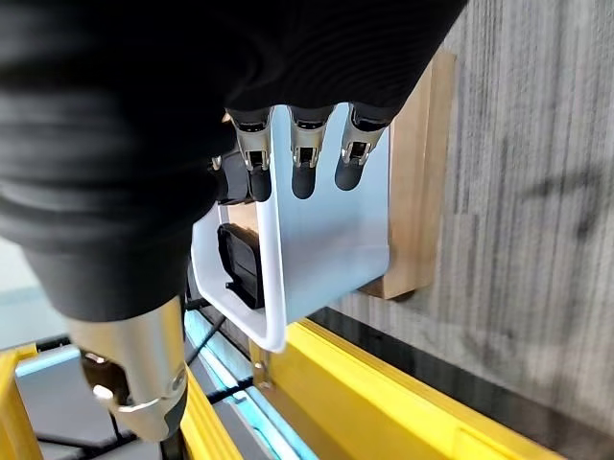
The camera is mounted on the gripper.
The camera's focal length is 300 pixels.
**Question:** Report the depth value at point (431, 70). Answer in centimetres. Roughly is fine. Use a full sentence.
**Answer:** Point (431, 70) appears at a camera distance of 44 centimetres.

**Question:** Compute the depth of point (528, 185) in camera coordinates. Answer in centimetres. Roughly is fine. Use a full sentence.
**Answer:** In camera coordinates, point (528, 185) has a depth of 43 centimetres.

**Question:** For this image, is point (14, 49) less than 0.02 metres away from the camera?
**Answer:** no

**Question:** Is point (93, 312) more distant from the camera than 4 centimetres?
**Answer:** yes

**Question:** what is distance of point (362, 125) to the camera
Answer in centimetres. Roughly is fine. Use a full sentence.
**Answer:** The camera is separated from point (362, 125) by 12 centimetres.

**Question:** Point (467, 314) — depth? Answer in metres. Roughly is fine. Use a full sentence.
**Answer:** The camera is separated from point (467, 314) by 0.54 metres.

